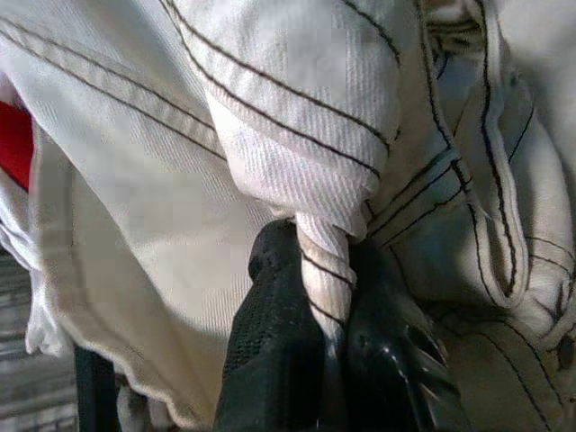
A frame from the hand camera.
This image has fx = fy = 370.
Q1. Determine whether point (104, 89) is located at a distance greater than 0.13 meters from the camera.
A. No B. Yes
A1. A

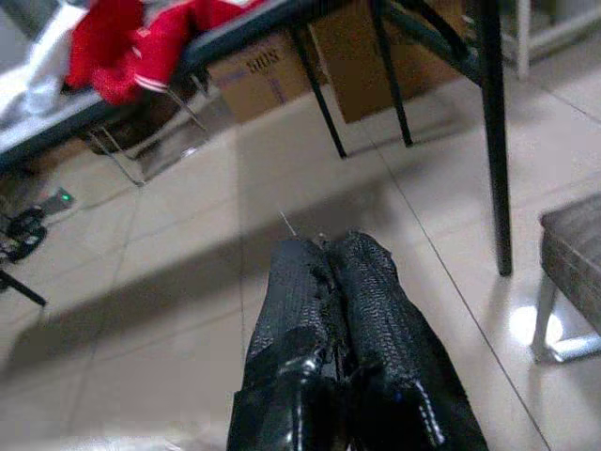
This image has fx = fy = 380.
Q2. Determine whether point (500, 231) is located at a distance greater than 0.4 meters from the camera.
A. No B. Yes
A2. B

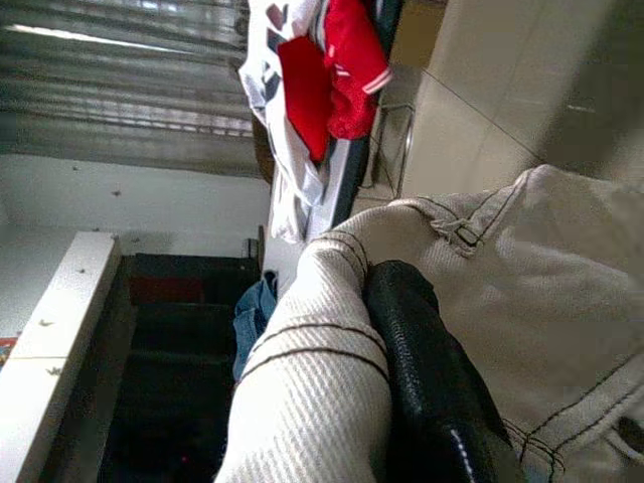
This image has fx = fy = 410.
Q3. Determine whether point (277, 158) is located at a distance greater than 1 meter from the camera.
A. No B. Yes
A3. A

